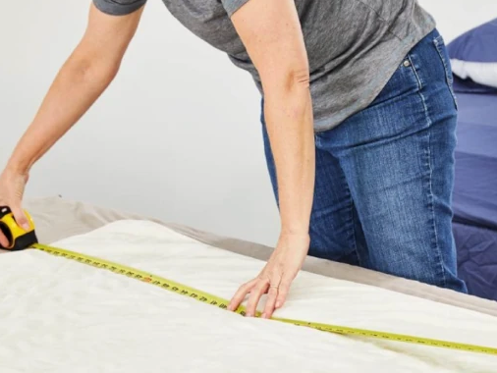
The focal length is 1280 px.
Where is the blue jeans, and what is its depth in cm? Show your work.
Location: (392, 176)
Edges: (372, 268), (433, 30)
Size in pixels = √((433 - 372)² + (268 - 30)²) = 246 px
Actual size ≈ 43.7 cm
Depth = focal length · actual size / size in pixels = 1280 · 43.7 / 246 = 227.4 cm
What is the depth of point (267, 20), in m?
1.983
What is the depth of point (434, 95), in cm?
226.8
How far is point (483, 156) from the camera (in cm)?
318.8
